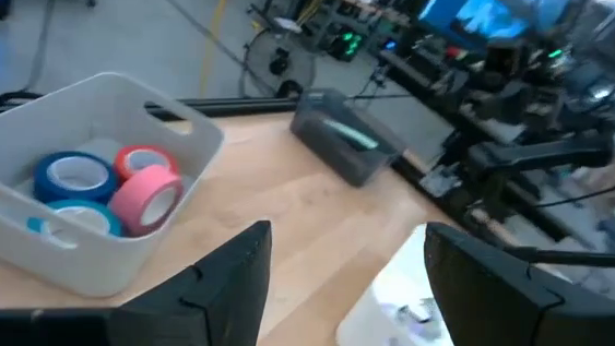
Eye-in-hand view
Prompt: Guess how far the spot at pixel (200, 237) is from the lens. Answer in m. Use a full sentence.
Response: The depth of the spot at pixel (200, 237) is 0.37 meters.

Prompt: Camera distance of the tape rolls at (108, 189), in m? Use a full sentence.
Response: The distance from the camera to the tape rolls at (108, 189) comes out to 0.32 meters.

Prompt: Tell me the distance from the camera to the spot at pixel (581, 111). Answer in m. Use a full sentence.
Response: The distance from the camera to the spot at pixel (581, 111) is 0.64 meters.

